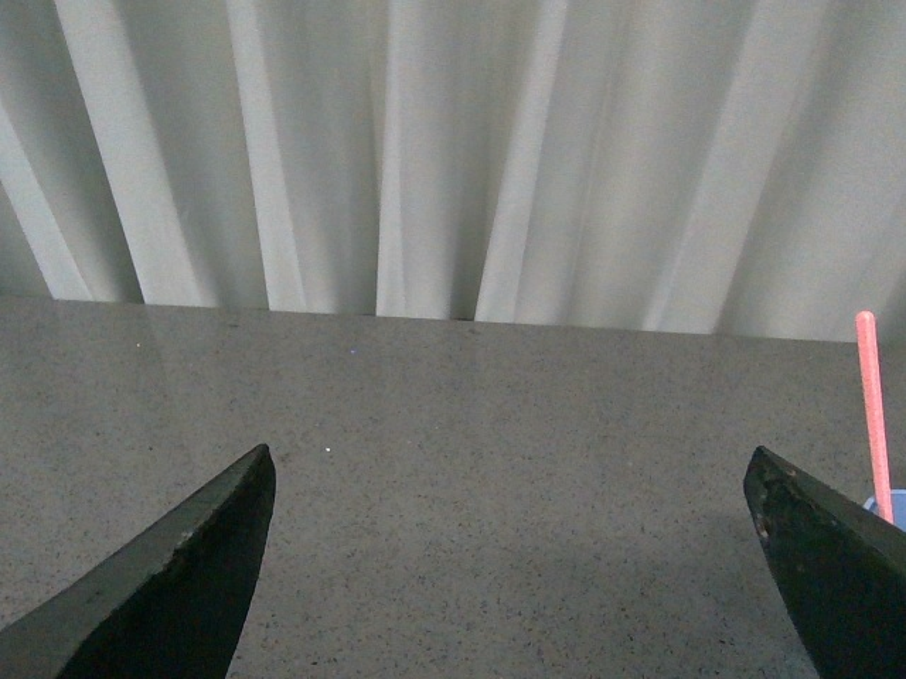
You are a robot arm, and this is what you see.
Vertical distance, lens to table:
0.337 metres
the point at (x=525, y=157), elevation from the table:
0.204 metres
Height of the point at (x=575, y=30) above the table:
0.319 metres
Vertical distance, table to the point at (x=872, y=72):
0.294 metres
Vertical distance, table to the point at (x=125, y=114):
0.231 metres
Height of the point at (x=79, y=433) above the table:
0.000 metres
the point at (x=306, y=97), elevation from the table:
0.251 metres
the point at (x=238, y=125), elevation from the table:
0.220 metres
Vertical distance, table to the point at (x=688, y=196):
0.168 metres
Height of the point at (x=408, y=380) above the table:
0.000 metres
